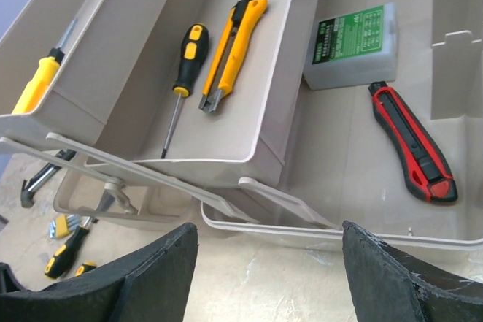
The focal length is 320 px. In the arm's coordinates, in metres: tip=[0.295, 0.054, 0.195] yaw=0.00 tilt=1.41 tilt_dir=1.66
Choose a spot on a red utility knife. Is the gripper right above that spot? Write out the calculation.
Red utility knife: at (428, 177)
Going straight down, the gripper lands at: (359, 301)
Gap right in the image ≈ 0.082 m
Gap up in the image ≈ 0.093 m
Image right, in the arm's axes = (cos(yaw), sin(yaw)) = (cos(0.00), sin(0.00)) = (1.000, 0.000)
Image up, in the arm's axes = (-sin(yaw), cos(yaw)) = (0.000, 1.000)
Move = gap right · image right + gap up · image up = 0.082 · (1.000, 0.000) + 0.093 · (0.000, 1.000) = (0.082, 0.093) m
New position = tip + move = (0.295, 0.054) + (0.082, 0.093) = (0.377, 0.147) m
Length of the move = √(0.082² + 0.093²) = 0.124 m
Lined up (within 0.02 m)? 0.124 ≥ 0.02, so no
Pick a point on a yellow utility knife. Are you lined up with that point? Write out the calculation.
Yellow utility knife: at (247, 11)
Going straight down, the gripper lands at: (359, 301)
Gap right in the image ≈ -0.034 m
Gap up in the image ≈ 0.243 m
Image right, in the arm's axes = (cos(yaw), sin(yaw)) = (cos(0.00), sin(0.00)) = (1.000, 0.000)
Image up, in the arm's axes = (-sin(yaw), cos(yaw)) = (0.000, 1.000)
Move = gap right · image right + gap up · image up = -0.034 · (1.000, 0.000) + 0.243 · (0.000, 1.000) = (-0.034, 0.243) m
New position = tip + move = (0.295, 0.054) + (-0.034, 0.243) = (0.261, 0.297) m
Length of the move = √((-0.034)² + 0.243²) = 0.245 m
Lined up (within 0.02 m)? 0.245 ≥ 0.02, so no
